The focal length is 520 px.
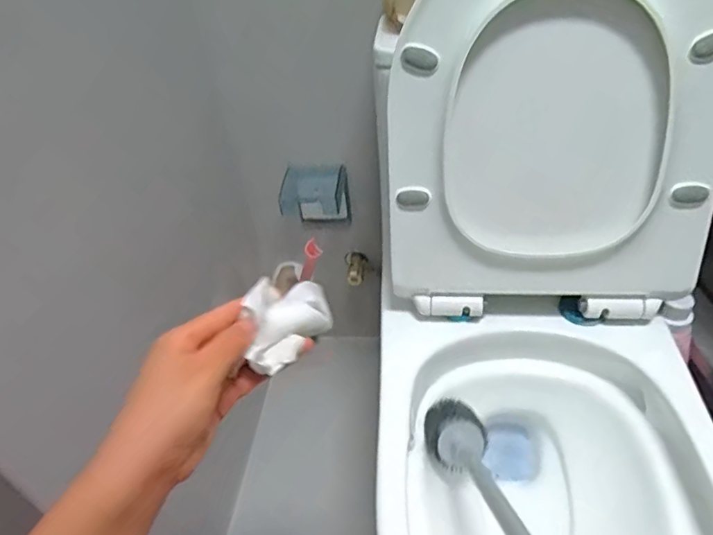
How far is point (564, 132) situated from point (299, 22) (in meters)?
0.36

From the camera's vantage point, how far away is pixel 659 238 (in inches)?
23.42

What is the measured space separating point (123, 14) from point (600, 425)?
2.303 feet

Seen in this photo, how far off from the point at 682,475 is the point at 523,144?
39.8cm

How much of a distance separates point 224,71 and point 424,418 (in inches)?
19.35

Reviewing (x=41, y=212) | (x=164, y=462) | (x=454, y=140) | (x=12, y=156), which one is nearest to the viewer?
(x=164, y=462)

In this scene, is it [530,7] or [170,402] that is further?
[530,7]

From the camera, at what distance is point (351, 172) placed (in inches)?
36.89

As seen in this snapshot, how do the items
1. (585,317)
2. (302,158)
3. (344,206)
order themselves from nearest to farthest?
(585,317), (302,158), (344,206)

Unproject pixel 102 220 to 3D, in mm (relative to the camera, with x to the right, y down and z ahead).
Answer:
(-255, -47, 519)

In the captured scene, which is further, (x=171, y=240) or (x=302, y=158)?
(x=302, y=158)

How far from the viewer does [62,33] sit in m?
0.36

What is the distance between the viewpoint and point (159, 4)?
456 millimetres

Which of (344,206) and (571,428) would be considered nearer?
(571,428)

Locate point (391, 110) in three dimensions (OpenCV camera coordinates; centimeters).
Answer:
(4.0, -17.7, 58.3)

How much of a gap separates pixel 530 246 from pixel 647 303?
0.538ft

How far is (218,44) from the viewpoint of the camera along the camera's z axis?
1.863 feet

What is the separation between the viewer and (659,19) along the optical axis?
50.7 cm

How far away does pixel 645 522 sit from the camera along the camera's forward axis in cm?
57.8

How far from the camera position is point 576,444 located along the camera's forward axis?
0.70 meters

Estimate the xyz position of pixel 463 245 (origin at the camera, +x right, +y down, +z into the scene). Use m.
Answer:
(0.132, -0.027, 0.636)

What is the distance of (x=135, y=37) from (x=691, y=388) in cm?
67.6

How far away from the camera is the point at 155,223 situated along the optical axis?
597 mm
